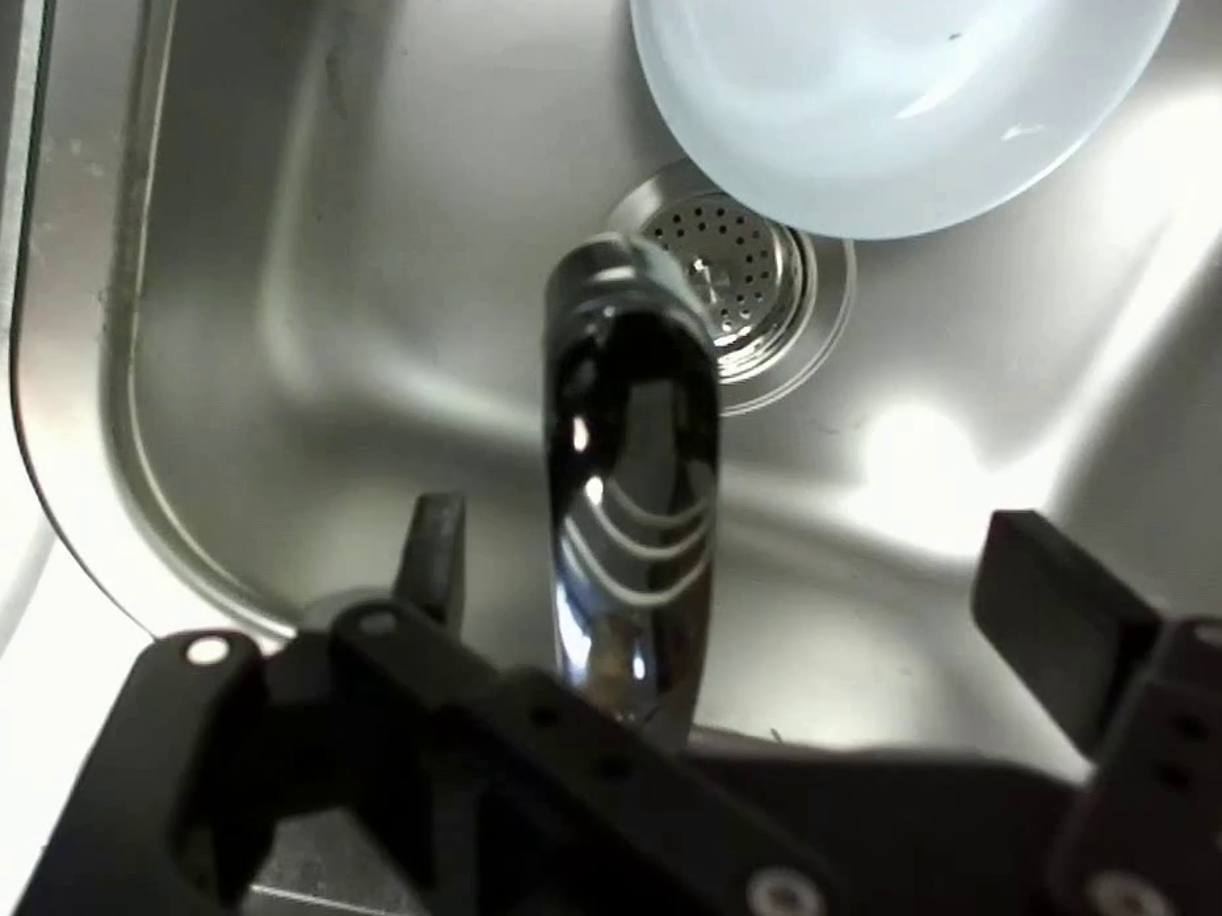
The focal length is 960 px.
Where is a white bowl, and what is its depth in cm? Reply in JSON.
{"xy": [878, 97], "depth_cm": 38.5}
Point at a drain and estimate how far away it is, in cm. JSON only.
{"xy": [768, 274], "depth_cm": 43.6}
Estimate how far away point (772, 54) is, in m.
0.376
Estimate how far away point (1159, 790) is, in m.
0.082
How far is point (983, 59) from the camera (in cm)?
37.6
